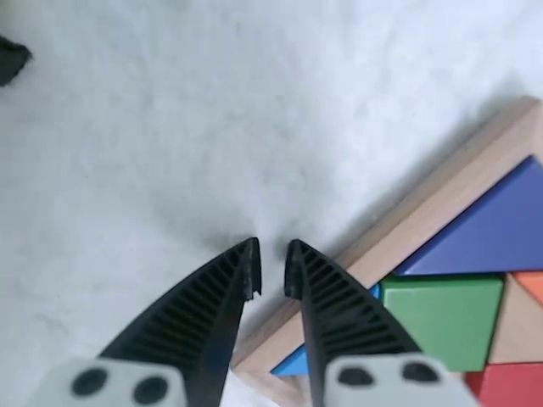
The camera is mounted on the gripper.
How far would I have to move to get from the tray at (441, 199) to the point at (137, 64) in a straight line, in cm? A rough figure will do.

about 9 cm

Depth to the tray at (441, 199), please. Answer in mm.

about 106 mm

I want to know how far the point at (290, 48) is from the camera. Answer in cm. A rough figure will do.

about 10 cm

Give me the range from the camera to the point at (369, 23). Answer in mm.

about 101 mm

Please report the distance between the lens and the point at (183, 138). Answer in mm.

about 111 mm

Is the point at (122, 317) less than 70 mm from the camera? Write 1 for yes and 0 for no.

0

